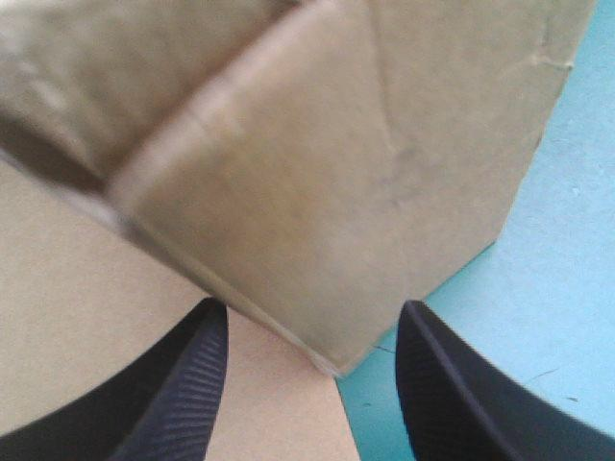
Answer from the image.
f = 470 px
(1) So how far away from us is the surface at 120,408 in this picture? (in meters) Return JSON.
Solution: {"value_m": 0.071}
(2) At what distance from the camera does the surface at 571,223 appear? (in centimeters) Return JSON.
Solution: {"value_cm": 22.7}
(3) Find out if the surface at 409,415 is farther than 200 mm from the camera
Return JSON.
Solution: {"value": false}
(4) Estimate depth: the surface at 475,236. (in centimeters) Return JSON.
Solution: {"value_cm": 19.1}
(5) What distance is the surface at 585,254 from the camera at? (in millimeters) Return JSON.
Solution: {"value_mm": 221}
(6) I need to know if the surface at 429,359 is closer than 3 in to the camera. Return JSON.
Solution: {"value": false}
